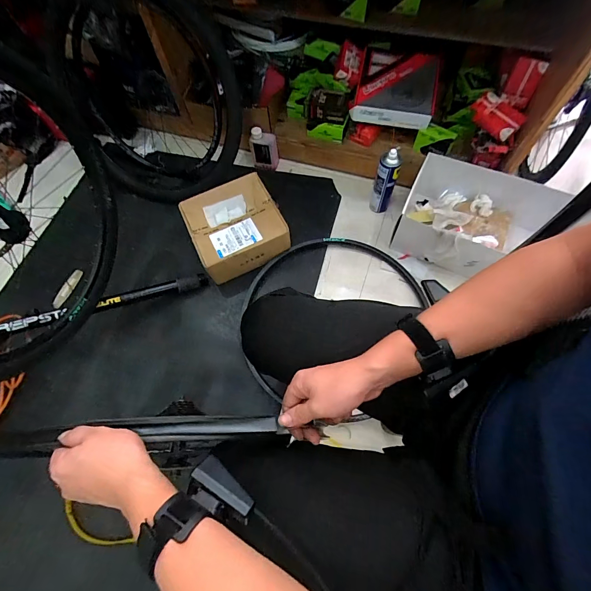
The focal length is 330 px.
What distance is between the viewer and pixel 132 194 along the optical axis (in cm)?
115.7

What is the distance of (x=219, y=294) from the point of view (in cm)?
104.2

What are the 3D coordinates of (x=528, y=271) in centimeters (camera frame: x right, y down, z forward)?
(22.8, -2.3, 32.0)

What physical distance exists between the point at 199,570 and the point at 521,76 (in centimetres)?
133.5

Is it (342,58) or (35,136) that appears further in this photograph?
(35,136)

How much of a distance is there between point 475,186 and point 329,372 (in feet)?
3.346

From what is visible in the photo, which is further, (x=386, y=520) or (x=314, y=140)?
(x=314, y=140)

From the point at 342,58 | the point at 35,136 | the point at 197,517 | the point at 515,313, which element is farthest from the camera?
the point at 35,136

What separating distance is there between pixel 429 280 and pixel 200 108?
3.066ft

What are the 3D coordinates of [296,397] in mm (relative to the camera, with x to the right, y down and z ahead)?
(1, 124, 398)

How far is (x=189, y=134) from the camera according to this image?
1282 mm

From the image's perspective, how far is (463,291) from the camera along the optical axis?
0.347 metres

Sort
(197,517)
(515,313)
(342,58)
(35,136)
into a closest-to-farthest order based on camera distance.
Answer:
(197,517), (515,313), (342,58), (35,136)

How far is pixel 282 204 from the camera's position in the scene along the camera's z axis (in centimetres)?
119.0

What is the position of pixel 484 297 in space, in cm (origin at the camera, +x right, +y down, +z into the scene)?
(19.3, 0.2, 33.4)

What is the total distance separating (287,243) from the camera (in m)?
1.028

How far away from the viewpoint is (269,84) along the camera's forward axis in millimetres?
1033

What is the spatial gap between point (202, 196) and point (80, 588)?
111.7 centimetres

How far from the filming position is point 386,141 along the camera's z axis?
44.51 inches

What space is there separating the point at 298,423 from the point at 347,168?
1048 mm

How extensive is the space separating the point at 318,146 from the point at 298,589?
1189mm

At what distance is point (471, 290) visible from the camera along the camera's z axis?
343 millimetres

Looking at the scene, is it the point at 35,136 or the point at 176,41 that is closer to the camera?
the point at 176,41
